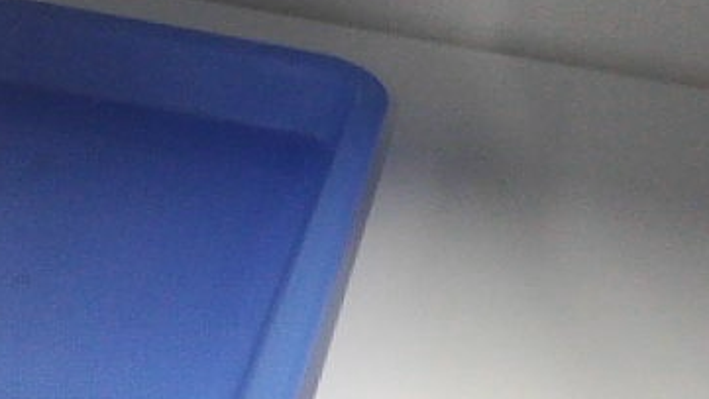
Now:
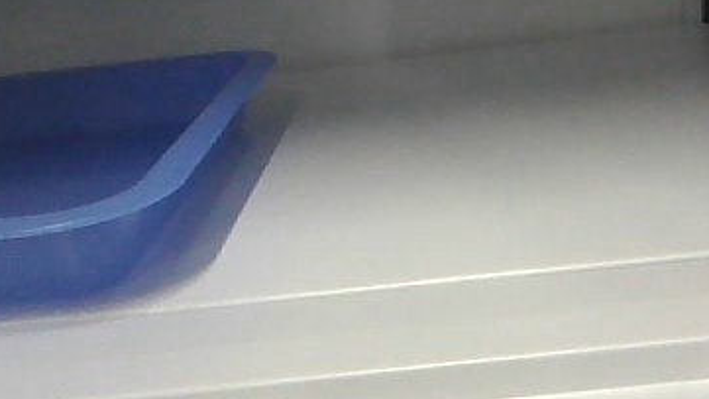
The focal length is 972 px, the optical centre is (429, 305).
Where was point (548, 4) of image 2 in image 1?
[687, 37]
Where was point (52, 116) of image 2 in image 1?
[130, 68]
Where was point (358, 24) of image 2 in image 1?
out of view
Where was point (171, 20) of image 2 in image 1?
out of view
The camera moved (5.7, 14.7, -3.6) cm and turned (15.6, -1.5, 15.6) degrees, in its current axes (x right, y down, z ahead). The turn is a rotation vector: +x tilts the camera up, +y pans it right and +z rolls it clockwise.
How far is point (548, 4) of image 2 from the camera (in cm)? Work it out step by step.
Same point in image 1: (687, 37)
Lens distortion: small
With the camera's turn undone = (687, 37) rotated by (-15.6, 1.5, -15.6) degrees = (658, 244)
Parallax in y = 244 - 4 = 240 px
Pixels from centre = 244 - 305 = -61 px
Depth = (focal length * move down - pixels from centre * move ahead) / parallax = (972 * 14.7 - (-61) * (-3.6)) / 240 = (14288.4 - 219.6) / 240 = 14068.8 / 240 = 58.6 cm
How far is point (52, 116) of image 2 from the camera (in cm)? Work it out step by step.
Same point in image 1: (130, 68)
Lens distortion: small
With the camera's turn undone = (130, 68) rotated by (-15.6, 1.5, -15.6) degrees = (146, 418)
Parallax in y = 418 - 116 = 302 px
Pixels from centre = 418 - 305 = 113 px
Depth = (focal length * move down - pixels from centre * move ahead) / parallax = (972 * 14.7 - 113 * (-3.6)) / 302 = (14288.4 - (-406.8)) / 302 = 14695.2 / 302 = 48.7 cm
